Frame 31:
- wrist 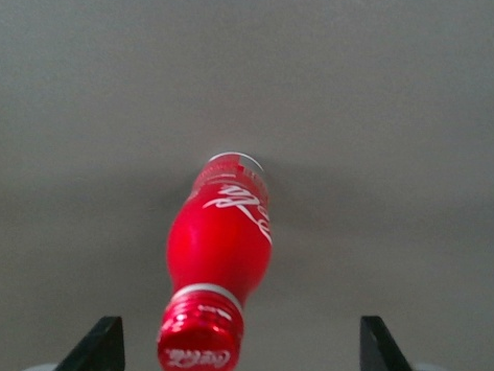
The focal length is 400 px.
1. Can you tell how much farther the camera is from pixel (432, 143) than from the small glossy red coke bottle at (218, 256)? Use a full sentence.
The depth gap between the small glossy red coke bottle at (218, 256) and the farther pixel (432, 143) is 14.0 cm.
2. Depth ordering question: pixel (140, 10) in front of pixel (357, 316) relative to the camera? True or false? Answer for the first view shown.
true
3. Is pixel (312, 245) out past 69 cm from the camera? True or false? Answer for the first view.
false
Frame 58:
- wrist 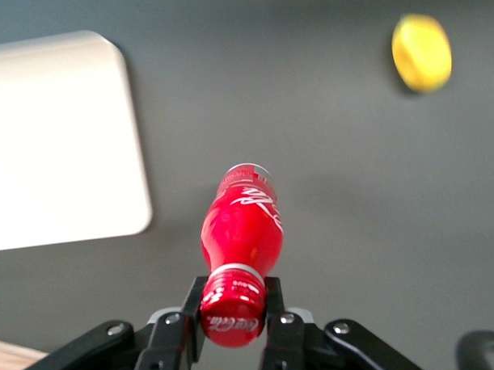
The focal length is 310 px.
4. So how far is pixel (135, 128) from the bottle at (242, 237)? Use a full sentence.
The bottle at (242, 237) lies at a distance from pixel (135, 128) of about 32.4 cm.
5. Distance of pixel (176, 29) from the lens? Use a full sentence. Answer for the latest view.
Relative to the camera, pixel (176, 29) sits at a depth of 40.4 cm.
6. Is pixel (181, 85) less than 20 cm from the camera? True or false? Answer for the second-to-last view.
false
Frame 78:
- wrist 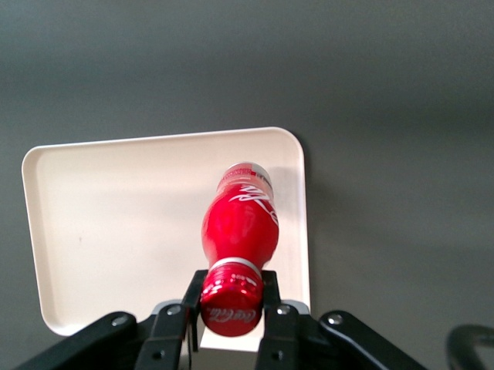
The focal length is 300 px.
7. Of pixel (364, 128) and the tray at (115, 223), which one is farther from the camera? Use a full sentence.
In this photo, of the tray at (115, 223) and pixel (364, 128), the more distant one is the tray at (115, 223).
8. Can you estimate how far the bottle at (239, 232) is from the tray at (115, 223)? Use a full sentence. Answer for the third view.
A string stretched from the tray at (115, 223) to the bottle at (239, 232) would measure 28.6 cm.
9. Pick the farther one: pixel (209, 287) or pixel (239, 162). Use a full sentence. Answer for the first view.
Of the two, pixel (209, 287) and pixel (239, 162), the farther is pixel (239, 162).
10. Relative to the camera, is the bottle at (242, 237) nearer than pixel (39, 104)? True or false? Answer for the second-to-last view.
true
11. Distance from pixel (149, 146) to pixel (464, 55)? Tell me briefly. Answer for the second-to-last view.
From pixel (464, 55) to pixel (149, 146) it is 42.8 cm.
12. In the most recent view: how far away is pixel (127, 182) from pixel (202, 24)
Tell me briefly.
The distance separating pixel (202, 24) and pixel (127, 182) is roughly 20.8 cm.
